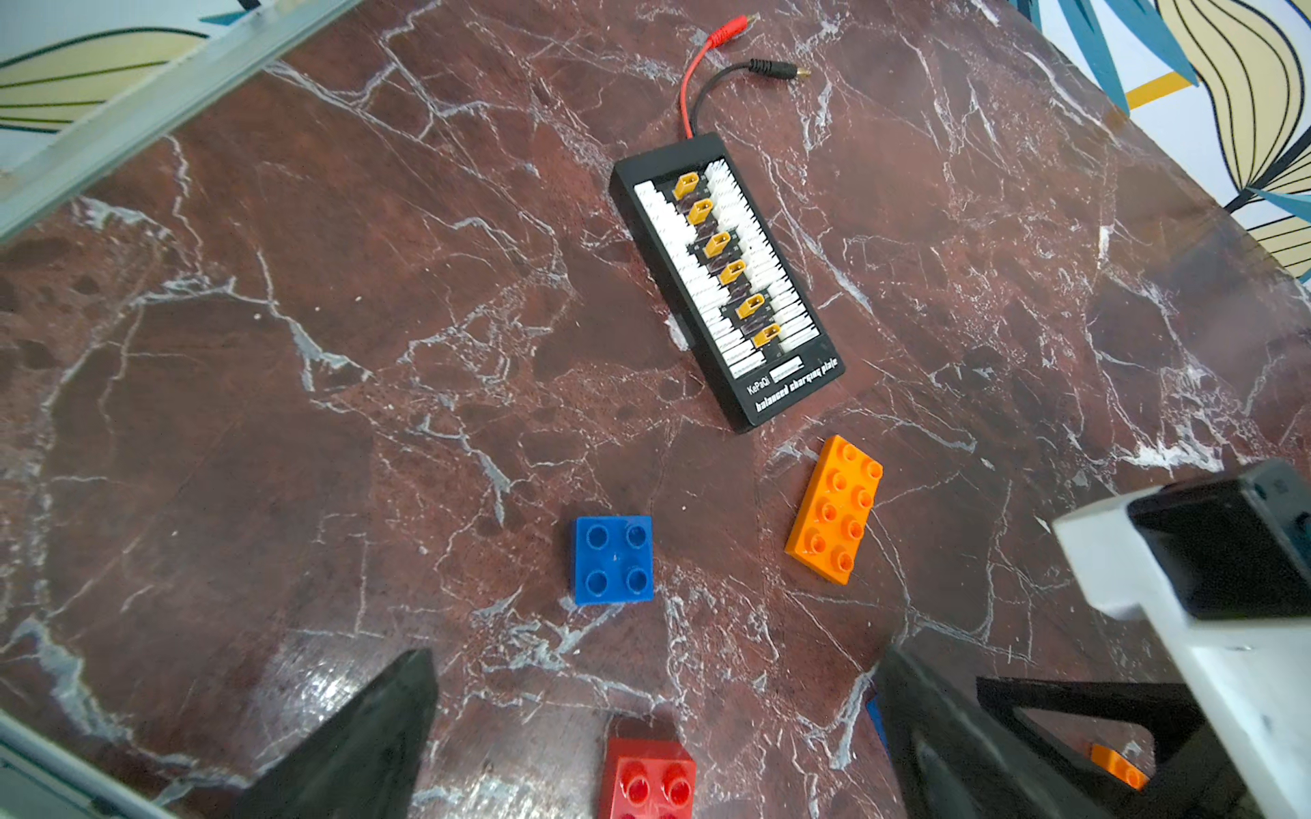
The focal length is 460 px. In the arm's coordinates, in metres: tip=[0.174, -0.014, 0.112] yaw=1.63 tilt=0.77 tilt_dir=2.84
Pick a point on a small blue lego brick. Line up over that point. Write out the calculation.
Small blue lego brick: at (612, 541)
Where the gripper would land: (578, 604)
Offset right in the picture ≈ 0.012 m
Offset up in the picture ≈ 0.022 m
Picture right, in the arm's axes = (cos(yaw), sin(yaw)) = (cos(1.63), sin(1.63)) = (-0.059, 0.998)
Picture up, in the arm's axes = (-sin(yaw), cos(yaw)) = (-0.998, -0.059)
Move = offset right * picture right + offset up * picture up = 0.012 * (-0.059, 0.998) + 0.022 * (-0.998, -0.059) = (-0.023, 0.011) m
New position = tip + move = (0.174, -0.014) + (-0.023, 0.011) = (0.151, -0.003) m
Distance to move = sqrt((-0.023)^2 + 0.011^2) = 0.025 m
Already lined up (within 0.02 m)? 0.025 >= 0.02, so no
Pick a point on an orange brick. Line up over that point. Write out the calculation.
Orange brick: at (826, 530)
Where the gripper would land: (578, 604)
Offset right in the picture ≈ 0.122 m
Offset up in the picture ≈ 0.026 m
Picture right, in the arm's axes = (cos(yaw), sin(yaw)) = (cos(1.63), sin(1.63)) = (-0.059, 0.998)
Picture up, in the arm's axes = (-sin(yaw), cos(yaw)) = (-0.998, -0.059)
Move = offset right * picture right + offset up * picture up = 0.122 * (-0.059, 0.998) + 0.026 * (-0.998, -0.059) = (-0.033, 0.120) m
New position = tip + move = (0.174, -0.014) + (-0.033, 0.120) = (0.141, 0.106) m
Distance to move = sqrt((-0.033)^2 + 0.120^2) = 0.124 m
Already lined up (within 0.02 m)? 0.124 >= 0.02, so no
